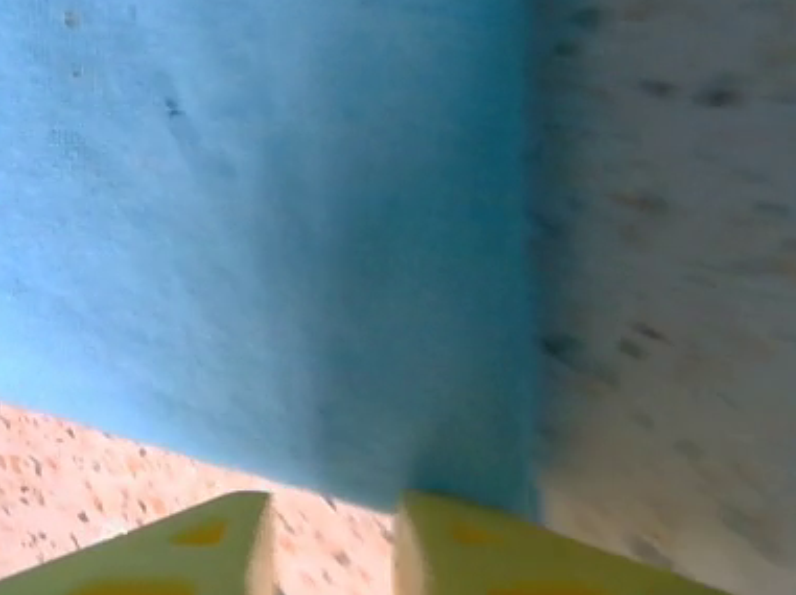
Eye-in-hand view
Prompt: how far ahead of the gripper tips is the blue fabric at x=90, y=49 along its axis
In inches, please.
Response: 1.0 inches

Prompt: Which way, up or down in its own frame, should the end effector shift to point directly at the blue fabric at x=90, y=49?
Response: up

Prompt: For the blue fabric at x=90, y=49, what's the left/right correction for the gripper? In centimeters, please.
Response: left by 2.8 centimeters

